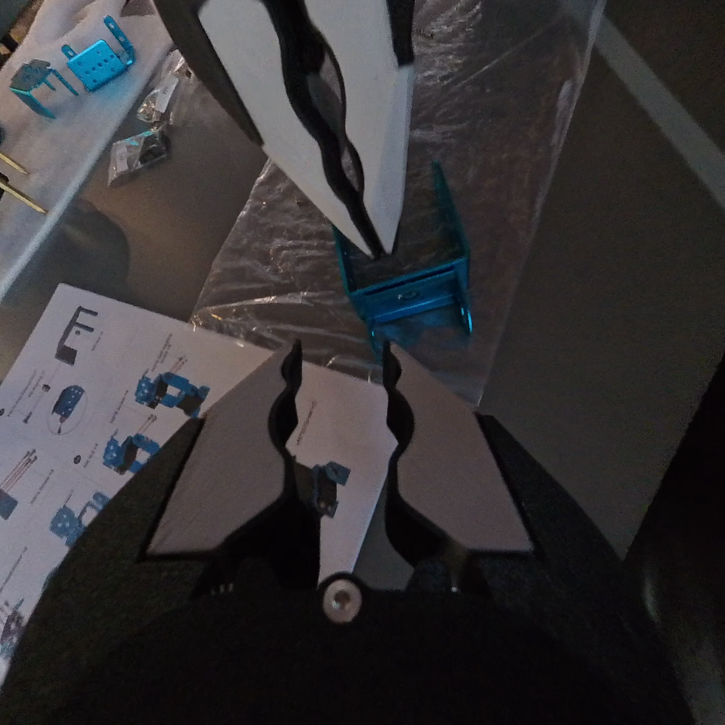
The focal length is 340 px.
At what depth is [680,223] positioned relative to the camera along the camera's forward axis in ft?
0.509

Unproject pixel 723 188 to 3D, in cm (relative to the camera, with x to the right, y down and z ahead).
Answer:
(15.1, -7.2, 15.5)

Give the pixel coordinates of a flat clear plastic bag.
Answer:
(283, 255)

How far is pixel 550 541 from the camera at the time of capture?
6.4 centimetres

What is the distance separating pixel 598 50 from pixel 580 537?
0.815ft

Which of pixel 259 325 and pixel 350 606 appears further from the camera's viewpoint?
pixel 259 325

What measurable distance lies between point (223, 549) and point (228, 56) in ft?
0.516

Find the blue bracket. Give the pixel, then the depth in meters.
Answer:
(407, 295), 0.159 meters

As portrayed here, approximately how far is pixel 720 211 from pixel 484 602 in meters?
0.191

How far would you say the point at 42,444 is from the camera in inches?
8.27

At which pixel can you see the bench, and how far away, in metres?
(581, 322), 0.152 metres

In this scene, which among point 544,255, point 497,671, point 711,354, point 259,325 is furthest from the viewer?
point 259,325

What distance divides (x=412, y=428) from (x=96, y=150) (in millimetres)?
381

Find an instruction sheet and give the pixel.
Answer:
(114, 366)

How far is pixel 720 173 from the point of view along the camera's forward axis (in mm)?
158

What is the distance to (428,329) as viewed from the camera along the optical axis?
16.9cm

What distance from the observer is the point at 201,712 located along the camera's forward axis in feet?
0.126

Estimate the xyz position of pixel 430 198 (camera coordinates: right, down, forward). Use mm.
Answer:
(36, -88, 193)

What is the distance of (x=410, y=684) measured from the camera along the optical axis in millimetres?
42

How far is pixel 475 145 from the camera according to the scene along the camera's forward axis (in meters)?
0.196

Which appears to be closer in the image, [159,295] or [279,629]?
[279,629]
